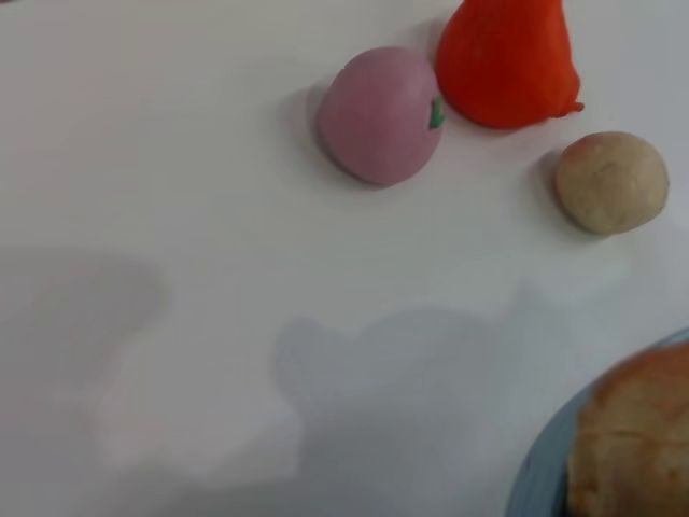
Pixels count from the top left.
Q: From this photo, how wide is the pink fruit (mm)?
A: Approximately 61 mm.
